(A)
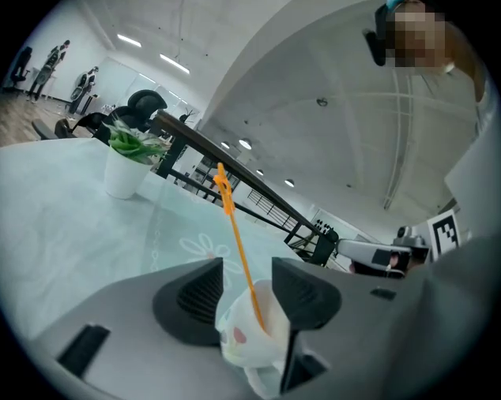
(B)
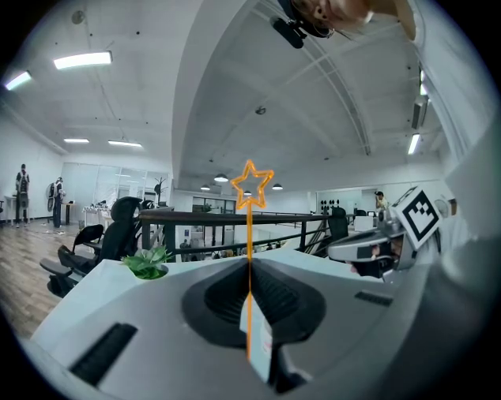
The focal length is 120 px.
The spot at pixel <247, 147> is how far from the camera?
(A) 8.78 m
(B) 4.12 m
(B) 4.12 m
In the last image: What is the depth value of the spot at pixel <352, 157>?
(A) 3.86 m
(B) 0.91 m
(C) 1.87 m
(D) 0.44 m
(A) 3.86 m
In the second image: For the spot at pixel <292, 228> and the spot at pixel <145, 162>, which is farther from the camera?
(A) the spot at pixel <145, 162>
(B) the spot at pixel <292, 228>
(B) the spot at pixel <292, 228>
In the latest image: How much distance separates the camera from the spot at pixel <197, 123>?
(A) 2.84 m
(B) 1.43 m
(A) 2.84 m
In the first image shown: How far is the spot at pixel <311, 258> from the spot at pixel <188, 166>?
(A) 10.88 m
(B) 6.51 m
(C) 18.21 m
(B) 6.51 m
